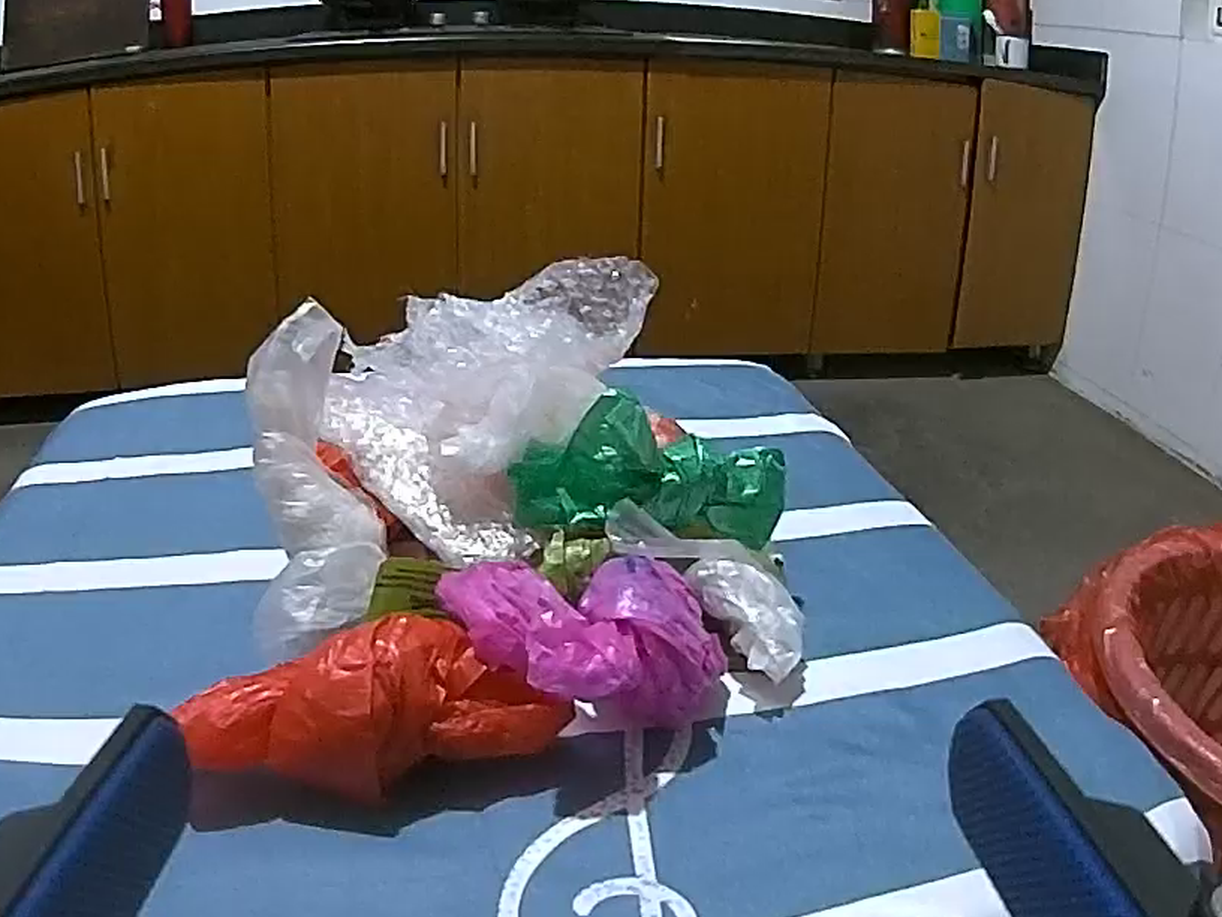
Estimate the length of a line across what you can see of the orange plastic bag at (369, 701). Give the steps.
True span ≈ 5.3 cm
Opposite edges: (346, 629), (395, 779)
Span in pixels = √((395 - 346)² + (779 - 629)²) = 158 px
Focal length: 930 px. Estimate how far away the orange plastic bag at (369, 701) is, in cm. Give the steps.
Distance = focal length × true span / span in pixels = 930 × 5.3 / 158 = 31.2 cm
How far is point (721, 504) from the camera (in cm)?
39.7
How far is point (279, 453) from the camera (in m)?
0.37
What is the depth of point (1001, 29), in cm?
201.2
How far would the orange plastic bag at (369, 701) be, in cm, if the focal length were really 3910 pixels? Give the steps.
Distance = focal length × true span / span in pixels = 3910 × 5.3 / 158 = 131.2 cm
